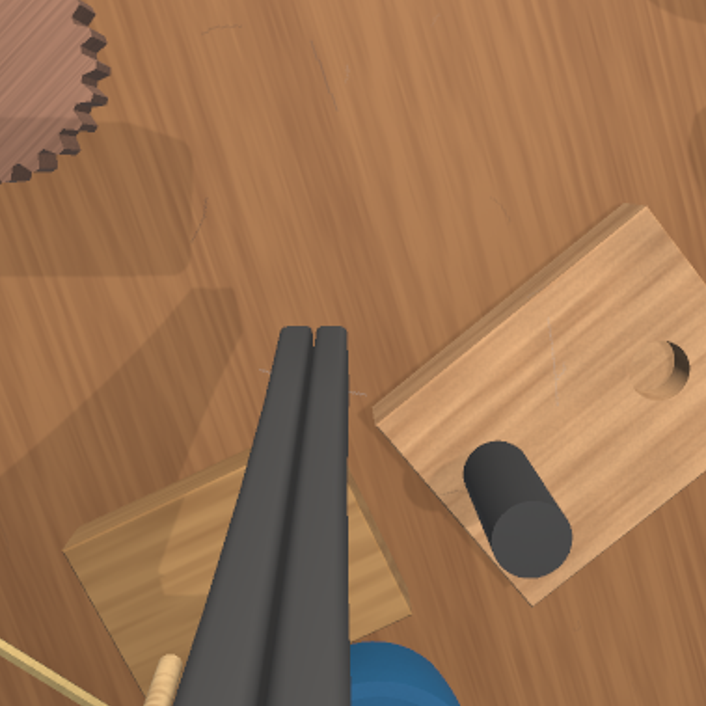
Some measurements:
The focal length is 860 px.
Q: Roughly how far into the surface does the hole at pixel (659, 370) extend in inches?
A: ~0.3 inches.
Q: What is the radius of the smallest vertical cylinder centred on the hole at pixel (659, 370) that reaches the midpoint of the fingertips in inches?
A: ~3.1 inches.
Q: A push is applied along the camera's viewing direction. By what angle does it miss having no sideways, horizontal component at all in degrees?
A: ~12°.
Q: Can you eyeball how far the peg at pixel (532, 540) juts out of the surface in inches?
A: ~1.4 inches.
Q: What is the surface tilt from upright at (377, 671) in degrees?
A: ~4°.
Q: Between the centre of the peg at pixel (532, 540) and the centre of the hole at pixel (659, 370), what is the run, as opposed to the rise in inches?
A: ~1.7 inches.
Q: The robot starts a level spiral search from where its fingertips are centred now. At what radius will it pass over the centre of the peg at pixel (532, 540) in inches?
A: ~2.3 inches.
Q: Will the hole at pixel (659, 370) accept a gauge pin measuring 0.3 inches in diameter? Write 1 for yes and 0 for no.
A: 1
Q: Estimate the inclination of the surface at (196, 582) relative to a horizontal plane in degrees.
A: ~0°.
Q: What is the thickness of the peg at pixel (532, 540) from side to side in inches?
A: ~0.6 inches.
